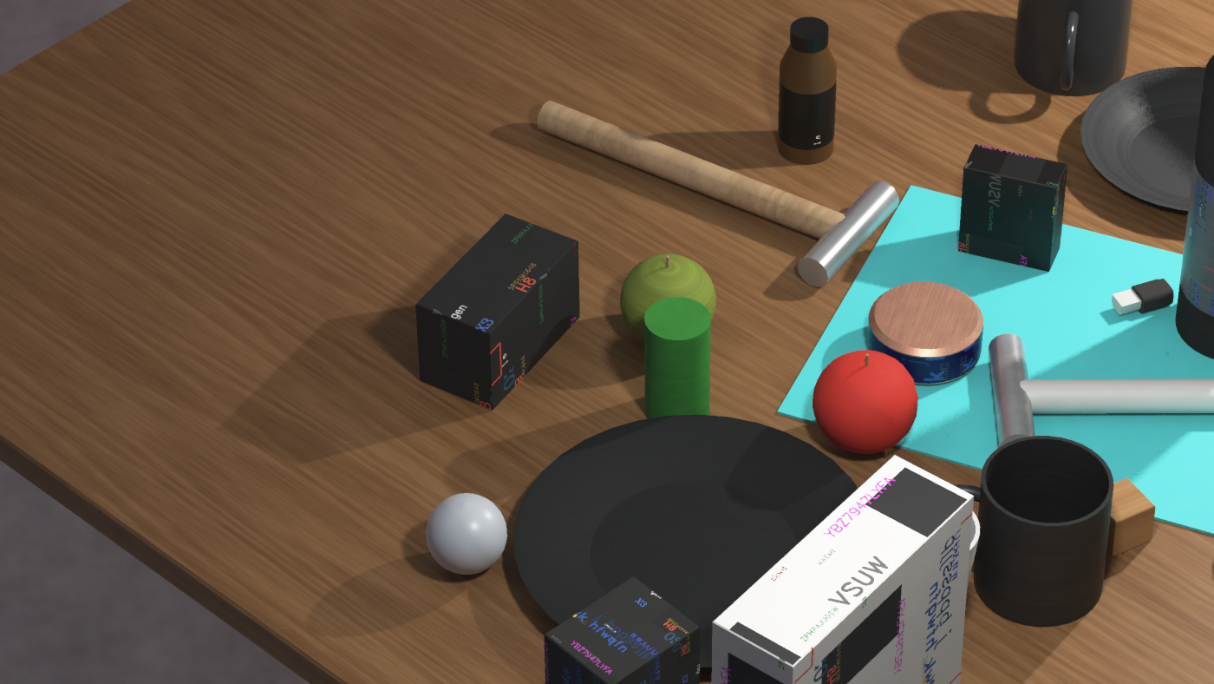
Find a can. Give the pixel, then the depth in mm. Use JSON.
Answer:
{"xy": [927, 331], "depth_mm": 2736}

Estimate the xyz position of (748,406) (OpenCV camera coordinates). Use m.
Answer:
(0.104, 0.048, 2.731)

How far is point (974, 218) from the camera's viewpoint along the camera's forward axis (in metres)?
2.832

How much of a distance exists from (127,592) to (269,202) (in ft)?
2.570

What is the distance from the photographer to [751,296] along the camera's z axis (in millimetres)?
2826

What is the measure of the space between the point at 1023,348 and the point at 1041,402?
0.190 feet

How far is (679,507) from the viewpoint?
2646 millimetres

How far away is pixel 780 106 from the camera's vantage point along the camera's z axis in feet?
9.601

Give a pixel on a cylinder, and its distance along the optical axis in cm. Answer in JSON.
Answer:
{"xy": [677, 358], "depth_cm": 266.4}

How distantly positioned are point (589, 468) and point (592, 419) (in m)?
0.070

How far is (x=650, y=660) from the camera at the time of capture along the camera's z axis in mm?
2364

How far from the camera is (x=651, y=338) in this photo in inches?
104.86

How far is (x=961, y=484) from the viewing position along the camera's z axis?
8.344 ft

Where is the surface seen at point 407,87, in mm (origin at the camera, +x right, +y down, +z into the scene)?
(-162, -208, 3028)

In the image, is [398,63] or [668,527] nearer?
[668,527]

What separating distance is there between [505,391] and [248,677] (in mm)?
855

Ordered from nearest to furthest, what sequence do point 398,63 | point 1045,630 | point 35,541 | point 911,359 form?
point 1045,630 < point 911,359 < point 398,63 < point 35,541

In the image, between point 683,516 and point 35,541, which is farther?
point 35,541

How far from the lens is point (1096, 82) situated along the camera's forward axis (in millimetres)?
3004
